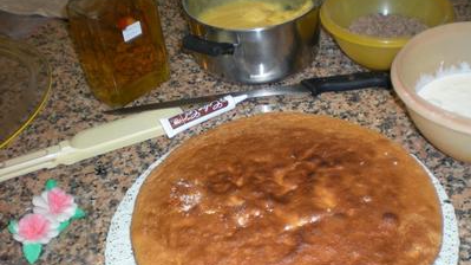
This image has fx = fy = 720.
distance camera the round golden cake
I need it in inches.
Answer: ~27.2 inches
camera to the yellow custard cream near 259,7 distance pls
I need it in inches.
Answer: ~37.3 inches
